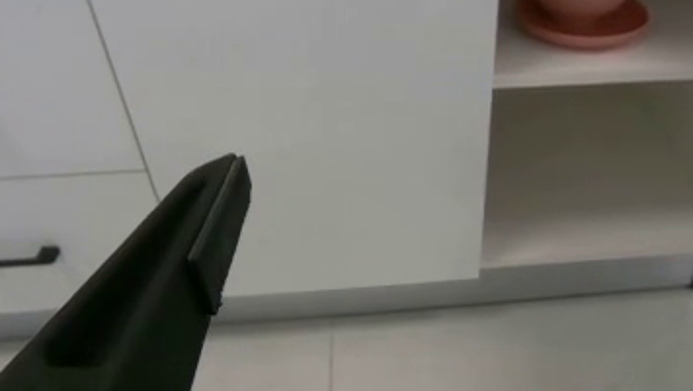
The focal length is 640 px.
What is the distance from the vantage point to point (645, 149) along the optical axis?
973 millimetres

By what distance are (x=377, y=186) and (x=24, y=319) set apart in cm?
54.5

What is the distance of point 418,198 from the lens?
2.552ft

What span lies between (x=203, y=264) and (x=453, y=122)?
24.72 inches

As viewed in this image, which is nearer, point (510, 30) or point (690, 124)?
point (510, 30)

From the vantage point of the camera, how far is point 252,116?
0.716 metres

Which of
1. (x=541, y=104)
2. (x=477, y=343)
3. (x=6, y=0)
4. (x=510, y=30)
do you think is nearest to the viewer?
(x=6, y=0)

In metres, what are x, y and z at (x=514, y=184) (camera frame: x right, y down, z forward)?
(0.258, -0.016, 0.950)

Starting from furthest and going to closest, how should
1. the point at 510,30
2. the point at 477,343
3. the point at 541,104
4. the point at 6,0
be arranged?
the point at 541,104 > the point at 477,343 > the point at 510,30 > the point at 6,0

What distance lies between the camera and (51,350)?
0.088 metres

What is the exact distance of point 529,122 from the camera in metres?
1.040

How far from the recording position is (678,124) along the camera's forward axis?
3.074 feet

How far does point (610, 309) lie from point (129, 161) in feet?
2.231

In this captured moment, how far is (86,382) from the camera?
82mm

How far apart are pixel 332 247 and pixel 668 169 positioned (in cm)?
54.0

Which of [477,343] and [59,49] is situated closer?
[59,49]

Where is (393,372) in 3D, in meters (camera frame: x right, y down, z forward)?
(0.067, 0.244, 0.875)

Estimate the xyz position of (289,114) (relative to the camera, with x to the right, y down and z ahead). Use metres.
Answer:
(-0.057, -0.087, 0.715)

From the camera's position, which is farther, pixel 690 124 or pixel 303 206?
pixel 690 124

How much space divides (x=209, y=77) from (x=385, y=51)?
0.599ft

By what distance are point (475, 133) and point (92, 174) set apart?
43.3 cm

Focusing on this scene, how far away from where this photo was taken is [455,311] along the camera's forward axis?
0.936 m

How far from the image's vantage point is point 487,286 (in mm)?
930
